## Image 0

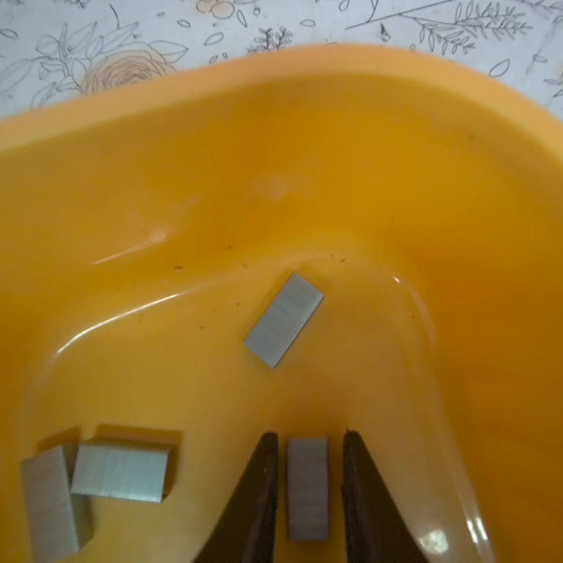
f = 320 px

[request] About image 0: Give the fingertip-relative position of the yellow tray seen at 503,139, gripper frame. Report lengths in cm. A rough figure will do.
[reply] right 3 / up 8 / back 0
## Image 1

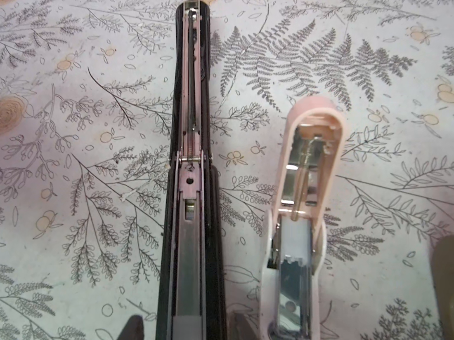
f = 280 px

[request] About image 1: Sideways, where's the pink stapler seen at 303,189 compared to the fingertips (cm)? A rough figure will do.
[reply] right 6
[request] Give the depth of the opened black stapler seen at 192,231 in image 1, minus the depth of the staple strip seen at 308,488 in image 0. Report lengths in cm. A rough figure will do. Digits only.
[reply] 5
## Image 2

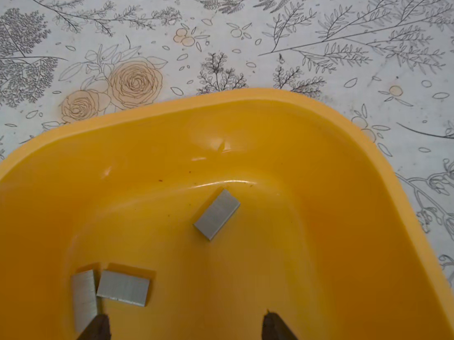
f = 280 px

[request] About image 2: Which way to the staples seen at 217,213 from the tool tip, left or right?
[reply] right
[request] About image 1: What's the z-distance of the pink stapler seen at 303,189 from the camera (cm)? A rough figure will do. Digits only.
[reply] 13
